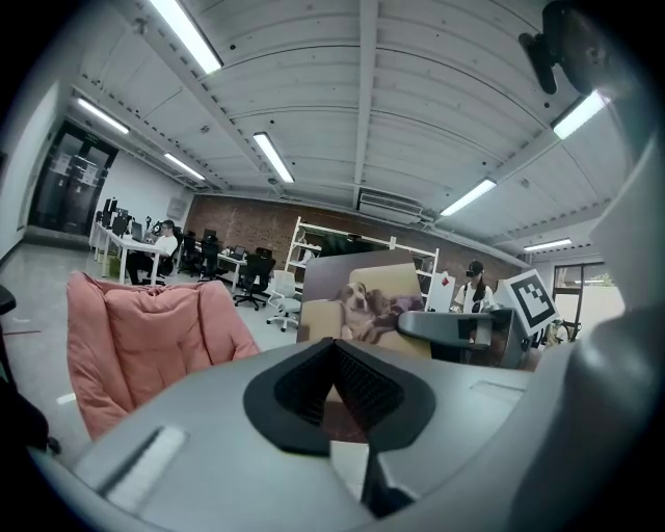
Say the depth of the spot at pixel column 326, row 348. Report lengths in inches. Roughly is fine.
Somewhere near 4 inches.
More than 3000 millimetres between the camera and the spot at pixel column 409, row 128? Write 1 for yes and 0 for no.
0
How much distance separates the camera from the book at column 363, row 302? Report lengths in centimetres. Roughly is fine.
Estimated at 18 centimetres.
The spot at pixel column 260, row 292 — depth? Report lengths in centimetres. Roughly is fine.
Looks like 287 centimetres.
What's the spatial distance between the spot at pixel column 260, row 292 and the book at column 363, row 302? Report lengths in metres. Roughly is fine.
Straight line: 3.09 metres.
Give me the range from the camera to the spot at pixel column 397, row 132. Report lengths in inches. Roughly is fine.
It's about 62 inches away.
